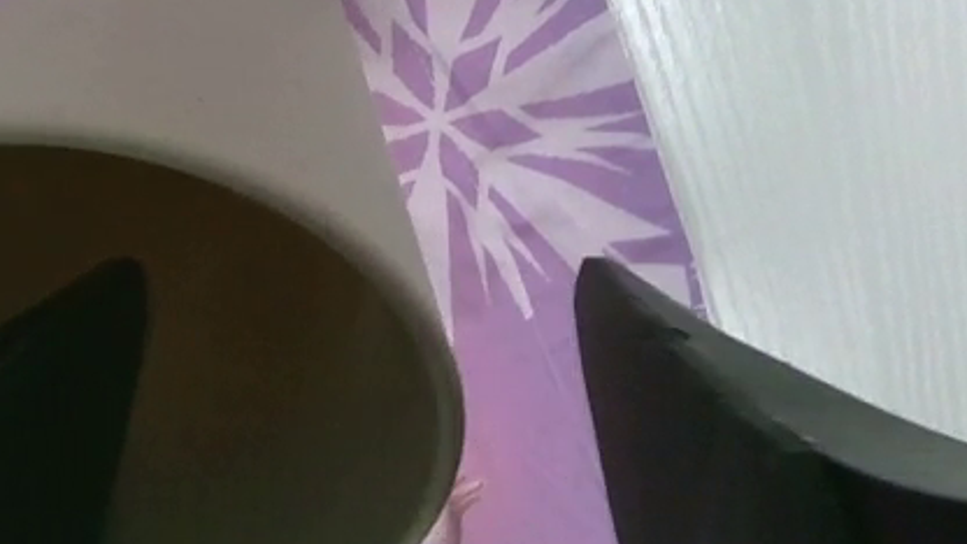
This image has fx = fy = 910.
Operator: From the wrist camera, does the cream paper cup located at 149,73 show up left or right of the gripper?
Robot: Left
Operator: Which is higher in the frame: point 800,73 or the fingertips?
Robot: Point 800,73
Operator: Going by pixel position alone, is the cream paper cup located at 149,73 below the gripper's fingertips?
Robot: No
